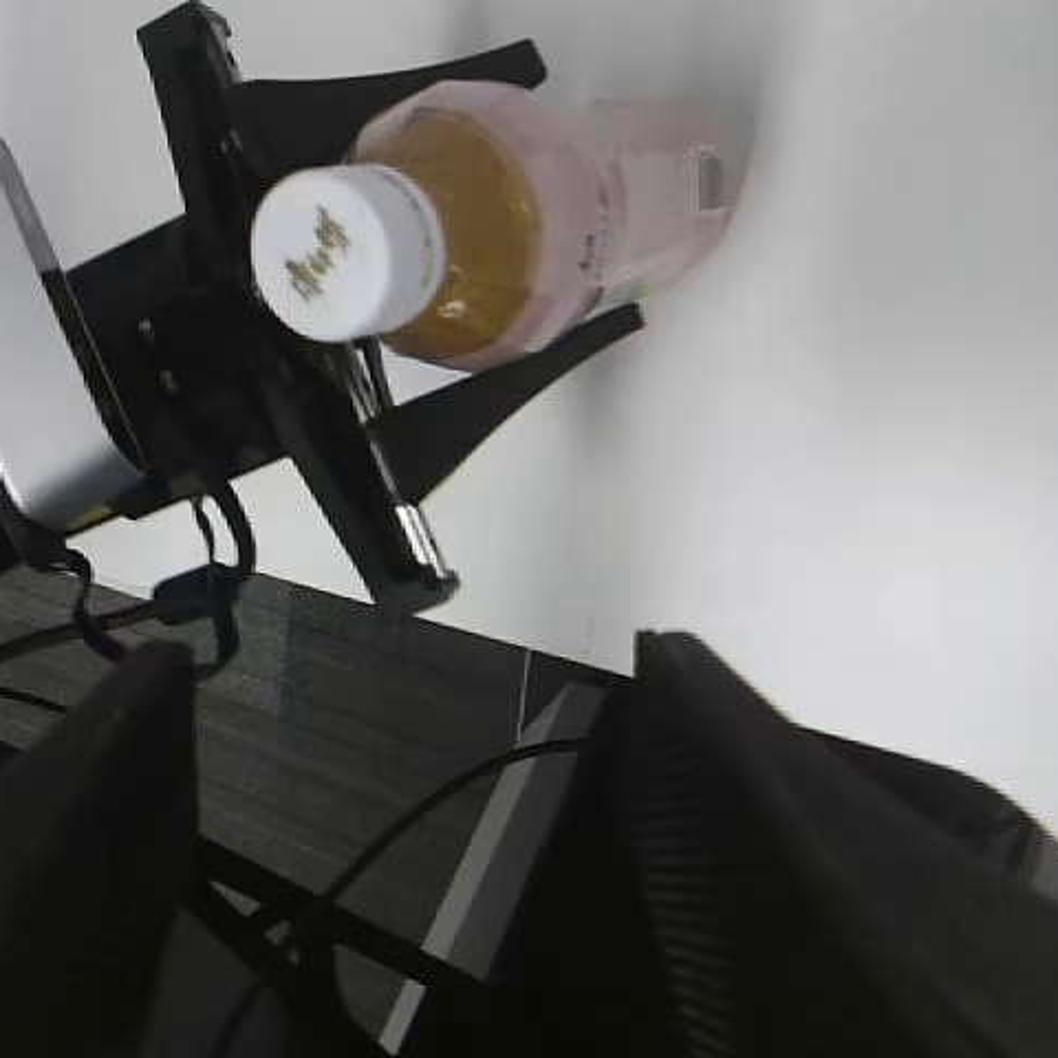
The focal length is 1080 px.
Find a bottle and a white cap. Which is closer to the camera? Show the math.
Bottle: at (490, 214), depth ≈ 20.5 cm
White cap: at (347, 236), depth ≈ 18.1 cm
Depths: 18.1 < 20.5
Closer: white cap
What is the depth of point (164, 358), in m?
0.27
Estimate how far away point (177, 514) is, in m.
0.52
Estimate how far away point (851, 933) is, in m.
0.07
